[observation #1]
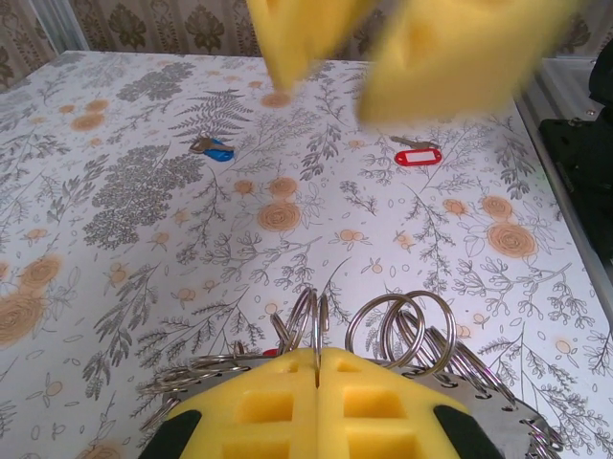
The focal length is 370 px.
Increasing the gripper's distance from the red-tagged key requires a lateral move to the left.
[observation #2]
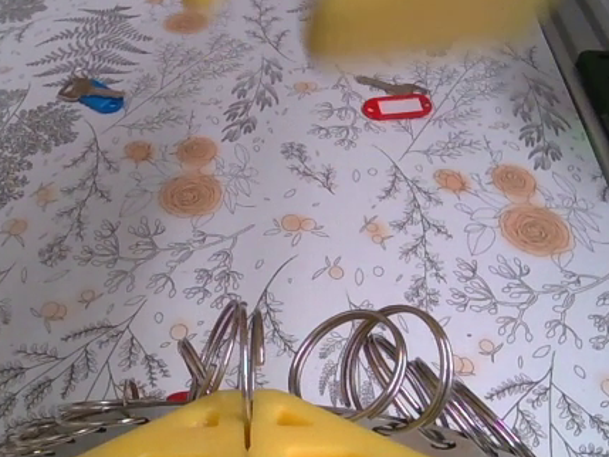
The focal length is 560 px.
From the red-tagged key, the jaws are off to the left as seen in the photo.
